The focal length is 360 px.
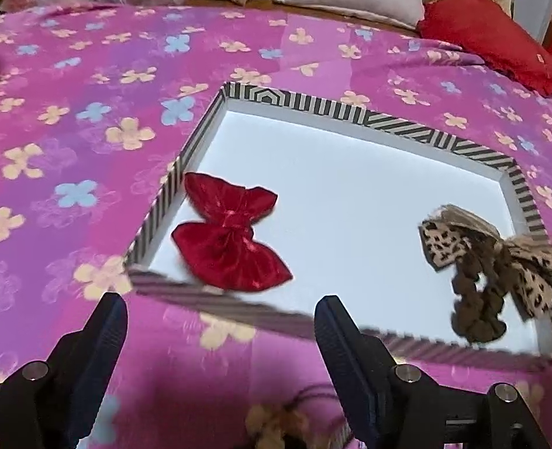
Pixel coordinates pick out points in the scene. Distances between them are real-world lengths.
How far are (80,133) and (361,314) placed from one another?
0.29 metres

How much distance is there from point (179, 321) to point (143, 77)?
325mm

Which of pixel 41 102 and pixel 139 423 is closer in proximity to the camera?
pixel 139 423

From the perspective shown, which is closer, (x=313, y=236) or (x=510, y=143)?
(x=313, y=236)

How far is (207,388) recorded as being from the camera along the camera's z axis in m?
0.19

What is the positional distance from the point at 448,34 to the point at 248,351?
838mm

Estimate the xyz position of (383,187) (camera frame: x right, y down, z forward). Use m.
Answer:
(0.100, -0.033, 0.322)

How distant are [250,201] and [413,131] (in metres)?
0.20

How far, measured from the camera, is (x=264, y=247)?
0.806 feet

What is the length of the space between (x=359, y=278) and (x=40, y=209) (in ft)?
0.86

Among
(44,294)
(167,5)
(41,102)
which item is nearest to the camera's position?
(44,294)

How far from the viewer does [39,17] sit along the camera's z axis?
525mm

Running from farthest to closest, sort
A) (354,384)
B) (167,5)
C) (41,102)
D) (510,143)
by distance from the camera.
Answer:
(167,5), (510,143), (41,102), (354,384)

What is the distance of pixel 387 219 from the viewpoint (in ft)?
0.97

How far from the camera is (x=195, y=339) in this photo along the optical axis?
0.21 meters

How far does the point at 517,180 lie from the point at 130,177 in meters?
0.39

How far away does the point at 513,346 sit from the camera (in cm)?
23.2

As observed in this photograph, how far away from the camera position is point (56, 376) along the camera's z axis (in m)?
0.07

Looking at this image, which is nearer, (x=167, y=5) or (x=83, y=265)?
(x=83, y=265)

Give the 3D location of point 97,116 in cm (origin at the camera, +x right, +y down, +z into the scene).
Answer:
(-19.0, -11.7, 34.2)

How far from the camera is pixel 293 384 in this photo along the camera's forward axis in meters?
0.20

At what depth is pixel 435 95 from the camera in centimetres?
47.6

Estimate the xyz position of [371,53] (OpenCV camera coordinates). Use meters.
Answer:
(0.158, -0.264, 0.511)
